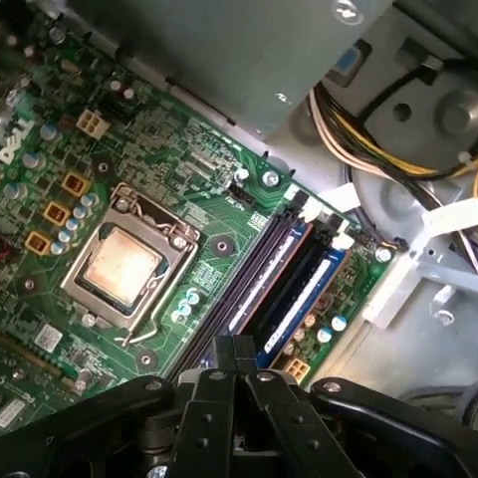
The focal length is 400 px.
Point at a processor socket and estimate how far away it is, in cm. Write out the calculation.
Pixel: (139, 249)
Opposite edges: (100, 317), (162, 208)
Apparent span = √((162 - 100)² + (317 - 208)²) = 125 px
Actual span ≈ 6.7 cm
Depth = focal length × actual span / apparent span = 400 × 6.7 / 125 = 21.4 cm
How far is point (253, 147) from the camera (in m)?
0.214
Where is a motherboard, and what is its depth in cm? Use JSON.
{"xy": [98, 234], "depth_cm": 20.5}
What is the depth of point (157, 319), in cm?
21.3
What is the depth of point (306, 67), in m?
0.107
